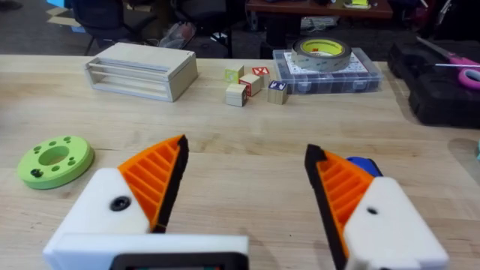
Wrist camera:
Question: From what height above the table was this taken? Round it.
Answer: 0.28 meters

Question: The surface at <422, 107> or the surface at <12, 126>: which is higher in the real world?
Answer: the surface at <422, 107>

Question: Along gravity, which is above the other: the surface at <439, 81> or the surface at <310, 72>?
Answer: the surface at <439, 81>

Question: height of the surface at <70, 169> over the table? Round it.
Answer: 0.02 meters

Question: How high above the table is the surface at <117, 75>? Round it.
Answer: 0.02 meters

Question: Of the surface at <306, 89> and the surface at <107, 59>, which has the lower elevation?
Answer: the surface at <306, 89>

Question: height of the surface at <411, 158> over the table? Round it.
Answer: 0.00 meters

